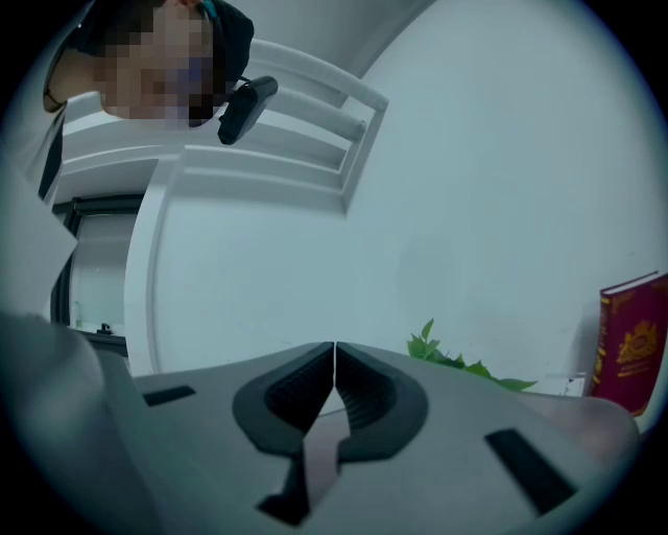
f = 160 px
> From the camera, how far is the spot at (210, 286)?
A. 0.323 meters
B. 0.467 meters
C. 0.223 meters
B
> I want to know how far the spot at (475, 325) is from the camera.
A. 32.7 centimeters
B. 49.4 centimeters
A
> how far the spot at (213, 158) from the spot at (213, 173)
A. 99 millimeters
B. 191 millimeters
A
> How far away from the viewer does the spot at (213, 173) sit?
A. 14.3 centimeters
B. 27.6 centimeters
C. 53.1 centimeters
C
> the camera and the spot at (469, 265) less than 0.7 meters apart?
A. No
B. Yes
B
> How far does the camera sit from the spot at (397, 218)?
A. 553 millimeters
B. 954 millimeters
A
